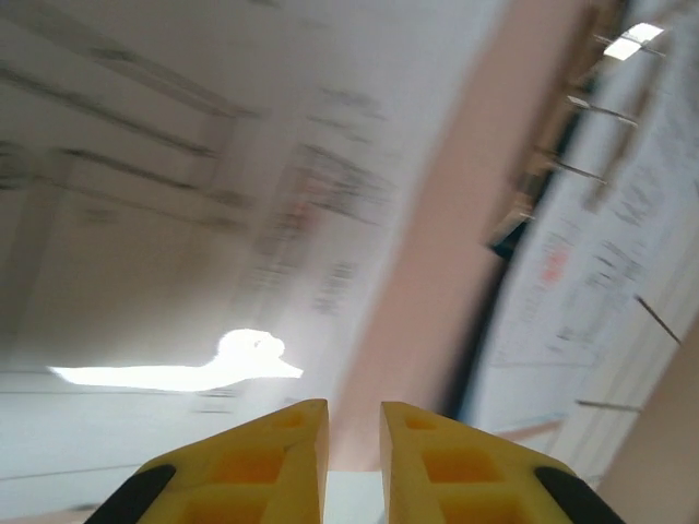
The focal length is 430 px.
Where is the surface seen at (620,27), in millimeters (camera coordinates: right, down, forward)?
(115, -99, 179)

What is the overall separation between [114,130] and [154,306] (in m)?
0.04

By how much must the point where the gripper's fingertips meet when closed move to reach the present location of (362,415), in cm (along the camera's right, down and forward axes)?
(0.4, 2.5, 7.5)

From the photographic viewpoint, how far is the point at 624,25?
0.18 metres

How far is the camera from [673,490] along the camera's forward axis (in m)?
0.57

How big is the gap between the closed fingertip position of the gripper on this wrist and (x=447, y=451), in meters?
0.03

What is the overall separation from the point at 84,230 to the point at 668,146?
313mm

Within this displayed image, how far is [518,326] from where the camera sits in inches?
8.93

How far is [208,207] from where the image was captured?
9.9 cm

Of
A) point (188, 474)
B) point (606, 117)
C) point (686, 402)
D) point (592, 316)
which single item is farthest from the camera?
point (686, 402)

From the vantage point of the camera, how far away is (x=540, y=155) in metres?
0.18

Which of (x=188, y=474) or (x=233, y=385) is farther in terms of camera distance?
(x=233, y=385)

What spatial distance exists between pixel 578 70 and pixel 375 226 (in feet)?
0.37

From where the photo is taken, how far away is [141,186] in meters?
0.09

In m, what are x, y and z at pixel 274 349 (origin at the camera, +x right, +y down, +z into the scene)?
(-0.022, 0.025, 0.128)

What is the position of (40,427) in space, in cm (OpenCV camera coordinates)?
(-6.8, 3.6, 9.5)

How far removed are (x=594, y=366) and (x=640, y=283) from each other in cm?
7.4

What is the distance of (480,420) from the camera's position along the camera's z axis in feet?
0.79

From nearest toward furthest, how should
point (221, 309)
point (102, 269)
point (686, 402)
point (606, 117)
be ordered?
point (102, 269), point (221, 309), point (606, 117), point (686, 402)

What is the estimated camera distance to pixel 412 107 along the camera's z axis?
0.12 meters

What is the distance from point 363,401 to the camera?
0.543 ft

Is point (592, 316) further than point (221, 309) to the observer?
Yes

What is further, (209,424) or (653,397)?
(653,397)

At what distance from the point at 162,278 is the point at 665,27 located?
0.25 meters

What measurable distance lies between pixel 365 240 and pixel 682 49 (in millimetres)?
217

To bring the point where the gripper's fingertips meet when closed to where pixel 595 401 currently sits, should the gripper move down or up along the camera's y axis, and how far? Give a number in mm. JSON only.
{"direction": "down", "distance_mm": 90}

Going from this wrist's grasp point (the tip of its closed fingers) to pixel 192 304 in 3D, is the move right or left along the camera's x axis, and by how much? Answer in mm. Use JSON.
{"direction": "left", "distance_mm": 39}
